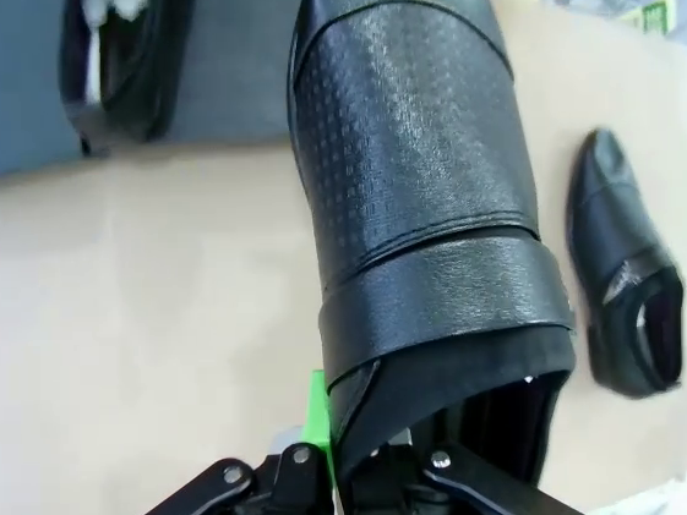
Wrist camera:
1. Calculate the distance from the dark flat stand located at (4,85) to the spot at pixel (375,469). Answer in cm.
About 40.6 cm apart.
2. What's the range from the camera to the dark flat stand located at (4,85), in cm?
I'd estimate 28.3 cm.
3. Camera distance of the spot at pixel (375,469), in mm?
Its depth is about 97 mm.
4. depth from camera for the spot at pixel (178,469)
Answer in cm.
I'd estimate 35.6 cm.
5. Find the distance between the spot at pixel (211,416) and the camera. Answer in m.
It's about 0.364 m away.
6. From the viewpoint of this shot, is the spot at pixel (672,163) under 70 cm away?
yep
